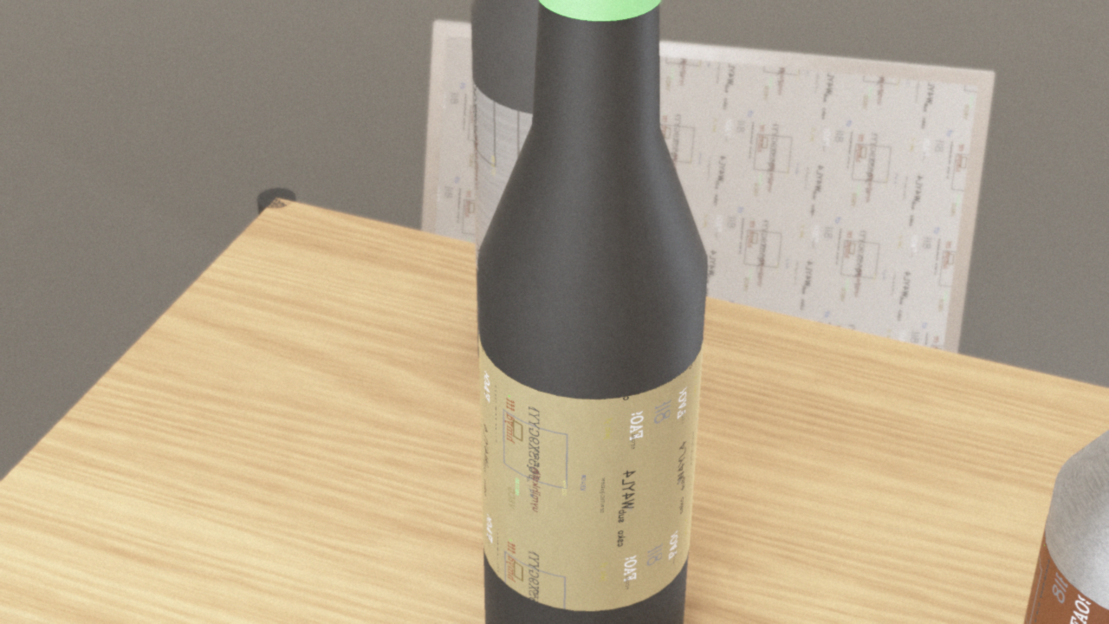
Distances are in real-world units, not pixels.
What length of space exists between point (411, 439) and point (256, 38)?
3.266ft

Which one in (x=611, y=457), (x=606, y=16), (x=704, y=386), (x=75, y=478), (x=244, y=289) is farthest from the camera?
(x=244, y=289)

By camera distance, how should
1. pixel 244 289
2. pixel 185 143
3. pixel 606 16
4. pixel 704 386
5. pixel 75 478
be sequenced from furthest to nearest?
1. pixel 185 143
2. pixel 244 289
3. pixel 704 386
4. pixel 75 478
5. pixel 606 16

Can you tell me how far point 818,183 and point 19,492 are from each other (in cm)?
63.5

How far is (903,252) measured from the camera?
1130 mm

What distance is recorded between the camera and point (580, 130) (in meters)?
0.44

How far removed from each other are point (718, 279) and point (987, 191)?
12.69 inches

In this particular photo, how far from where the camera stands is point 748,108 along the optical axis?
112.5 centimetres

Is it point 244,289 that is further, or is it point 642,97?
point 244,289

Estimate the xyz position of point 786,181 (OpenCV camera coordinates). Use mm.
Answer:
(142, -80, 1132)

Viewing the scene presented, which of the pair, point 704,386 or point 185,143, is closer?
point 704,386

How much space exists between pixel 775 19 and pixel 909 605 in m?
1.09

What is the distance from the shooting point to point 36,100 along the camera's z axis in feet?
4.85

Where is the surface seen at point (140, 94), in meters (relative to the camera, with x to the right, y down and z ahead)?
(-0.334, -0.176, 1.489)

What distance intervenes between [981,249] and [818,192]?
235 millimetres

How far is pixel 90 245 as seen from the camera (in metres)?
1.31

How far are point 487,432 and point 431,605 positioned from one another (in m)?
0.09

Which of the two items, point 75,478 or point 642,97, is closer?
point 642,97

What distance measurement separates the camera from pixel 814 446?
63.3 cm

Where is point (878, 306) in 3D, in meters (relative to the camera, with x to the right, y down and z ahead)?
(0.201, -0.003, 1.141)

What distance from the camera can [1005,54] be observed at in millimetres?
1556

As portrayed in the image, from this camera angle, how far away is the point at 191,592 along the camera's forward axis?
573mm

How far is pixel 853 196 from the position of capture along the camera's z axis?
44.38 inches
